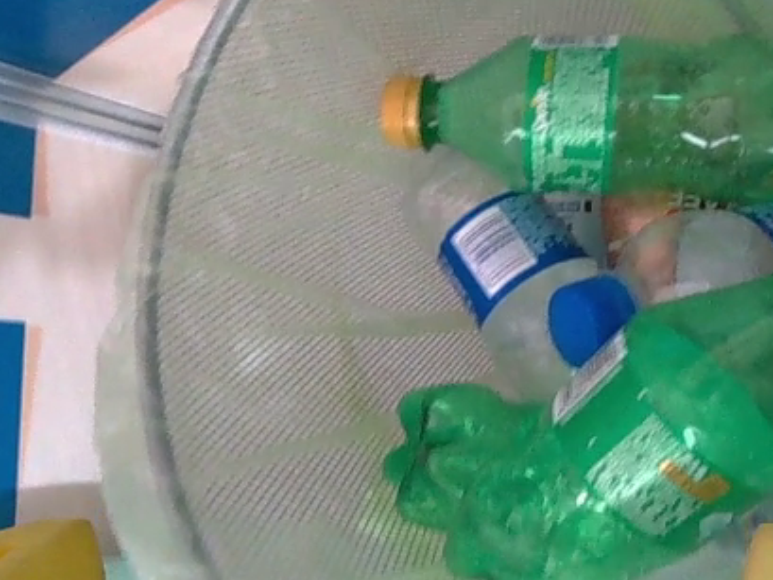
Query: Euclidean distance to the gripper's fingertips: which is smaller, that of the yellow cap at pixel (401, 93) or that of the green bottle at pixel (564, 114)? Name the object.
(A) the yellow cap
(B) the green bottle
Result: (B) the green bottle
Query: Must the blue cap at pixel (590, 310) go left or right to be in the horizontal centre of the picture?
(A) right
(B) left
Result: (B) left
Query: Advancing 6 centimeters: do the gripper fingertips stop short of the blue cap at pixel (590, 310)?
(A) No
(B) Yes
Result: (B) Yes
Query: Given the blue cap at pixel (590, 310), is the green bottle down or up from it in the picture?
(A) down
(B) up
Result: (B) up
